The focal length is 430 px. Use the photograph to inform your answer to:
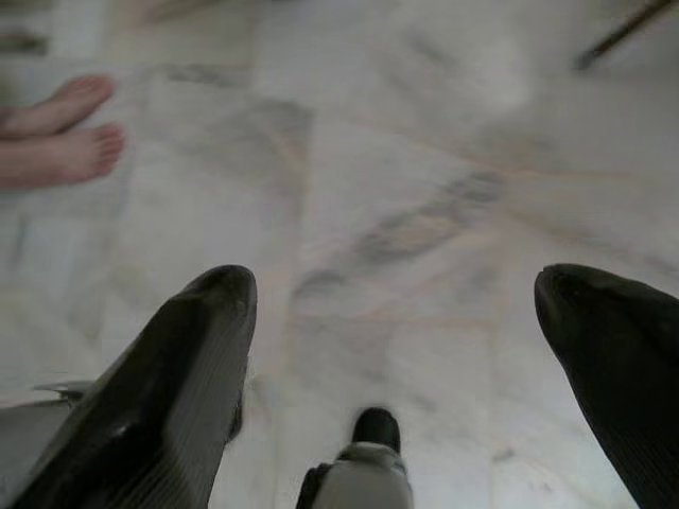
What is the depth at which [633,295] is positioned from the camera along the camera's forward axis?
0.073 meters

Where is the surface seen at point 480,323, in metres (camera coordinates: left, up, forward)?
(-0.229, -0.118, 0.682)

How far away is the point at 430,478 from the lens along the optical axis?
64.2cm

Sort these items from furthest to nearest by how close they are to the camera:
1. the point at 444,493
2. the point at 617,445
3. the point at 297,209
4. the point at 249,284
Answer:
1. the point at 297,209
2. the point at 444,493
3. the point at 249,284
4. the point at 617,445

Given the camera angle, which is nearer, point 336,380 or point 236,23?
point 336,380

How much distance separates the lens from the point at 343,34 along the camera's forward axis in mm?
849

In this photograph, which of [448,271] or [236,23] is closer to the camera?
[448,271]

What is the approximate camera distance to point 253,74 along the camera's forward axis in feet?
2.772

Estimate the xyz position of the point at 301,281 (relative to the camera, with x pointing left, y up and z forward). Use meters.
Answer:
(0.057, -0.054, 0.724)

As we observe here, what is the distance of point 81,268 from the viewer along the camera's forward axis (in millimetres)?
832

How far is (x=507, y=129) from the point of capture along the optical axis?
2.666 feet

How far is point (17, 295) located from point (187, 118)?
1.567 ft

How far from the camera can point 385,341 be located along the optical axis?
2.247ft

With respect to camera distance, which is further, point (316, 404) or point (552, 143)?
point (552, 143)

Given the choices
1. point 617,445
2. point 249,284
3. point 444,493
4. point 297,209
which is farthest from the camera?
point 297,209

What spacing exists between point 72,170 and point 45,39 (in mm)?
311

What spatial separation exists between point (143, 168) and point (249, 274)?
83.4 cm

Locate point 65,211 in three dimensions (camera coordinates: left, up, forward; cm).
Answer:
(53.2, 7.5, 84.8)

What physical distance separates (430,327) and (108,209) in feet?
2.109

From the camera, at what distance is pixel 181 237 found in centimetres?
81.0

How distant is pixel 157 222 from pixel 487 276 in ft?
1.990

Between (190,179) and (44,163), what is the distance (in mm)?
275

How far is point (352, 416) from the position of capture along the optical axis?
2.182ft
